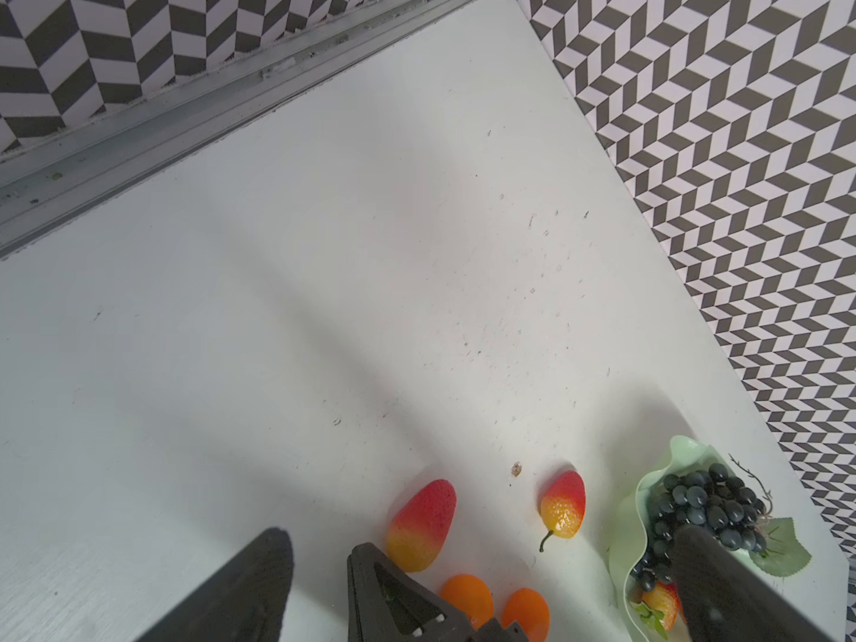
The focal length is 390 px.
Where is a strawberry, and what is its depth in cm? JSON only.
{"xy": [421, 523], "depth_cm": 26.3}
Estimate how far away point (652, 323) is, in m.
0.504
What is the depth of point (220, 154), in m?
0.265
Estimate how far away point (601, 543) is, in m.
0.385
